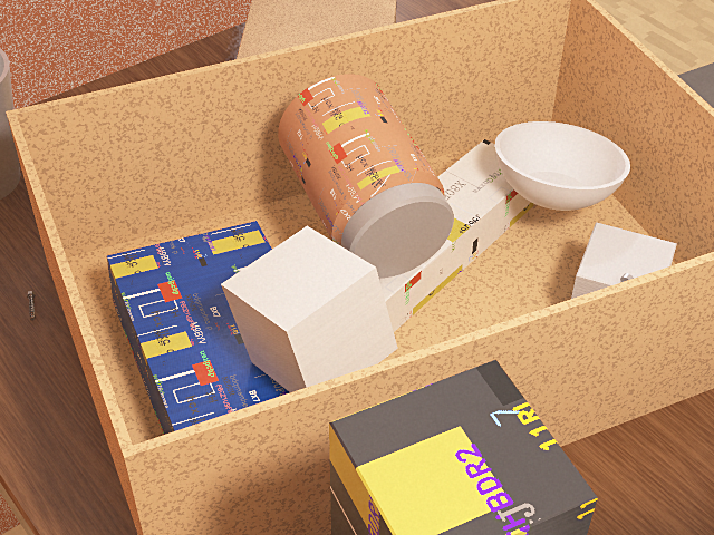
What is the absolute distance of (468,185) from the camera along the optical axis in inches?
27.71

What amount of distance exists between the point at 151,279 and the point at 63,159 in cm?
9.4

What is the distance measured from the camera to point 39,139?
639 millimetres

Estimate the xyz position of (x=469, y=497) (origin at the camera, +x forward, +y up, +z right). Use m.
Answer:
(0.355, -0.076, 0.037)

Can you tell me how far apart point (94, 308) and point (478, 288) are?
0.789ft

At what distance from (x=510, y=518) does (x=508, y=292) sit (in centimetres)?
34.6

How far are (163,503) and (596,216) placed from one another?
38.1cm

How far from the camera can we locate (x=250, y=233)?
2.184ft

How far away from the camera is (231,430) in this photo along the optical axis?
47.2 centimetres

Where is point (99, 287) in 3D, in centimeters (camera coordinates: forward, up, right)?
(68.8, -1.2, -16.2)

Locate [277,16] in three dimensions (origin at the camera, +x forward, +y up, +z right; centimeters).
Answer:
(86.4, 20.0, -6.3)

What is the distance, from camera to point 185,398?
1.869 ft

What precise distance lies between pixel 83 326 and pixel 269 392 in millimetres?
113

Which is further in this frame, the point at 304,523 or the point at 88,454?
the point at 88,454

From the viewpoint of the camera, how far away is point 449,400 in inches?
15.09

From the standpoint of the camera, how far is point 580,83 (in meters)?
0.752

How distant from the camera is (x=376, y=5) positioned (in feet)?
2.878

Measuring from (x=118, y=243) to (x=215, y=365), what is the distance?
0.166m

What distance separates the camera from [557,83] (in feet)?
2.564
